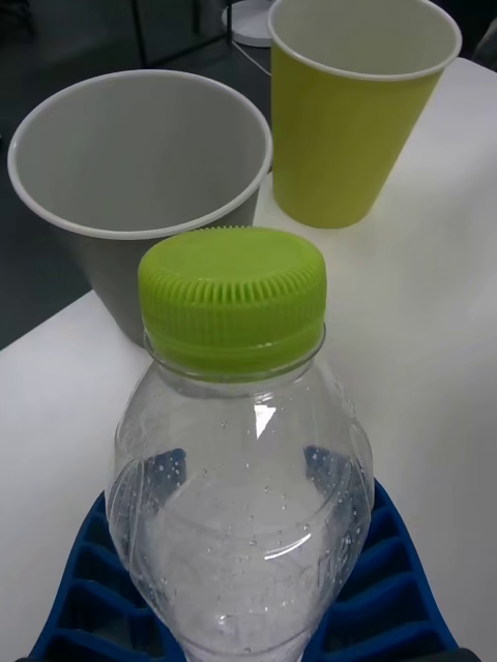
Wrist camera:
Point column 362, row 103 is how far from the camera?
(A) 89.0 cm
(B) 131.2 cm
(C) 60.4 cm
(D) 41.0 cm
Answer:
D
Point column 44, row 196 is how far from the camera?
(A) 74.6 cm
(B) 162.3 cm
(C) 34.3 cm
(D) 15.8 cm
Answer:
C
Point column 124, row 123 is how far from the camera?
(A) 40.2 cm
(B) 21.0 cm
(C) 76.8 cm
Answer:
A
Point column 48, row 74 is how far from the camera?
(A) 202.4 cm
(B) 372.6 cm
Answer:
A
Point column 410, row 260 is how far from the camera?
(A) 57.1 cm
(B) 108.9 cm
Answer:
A
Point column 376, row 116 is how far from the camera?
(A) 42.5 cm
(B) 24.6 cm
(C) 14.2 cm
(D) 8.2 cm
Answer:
A
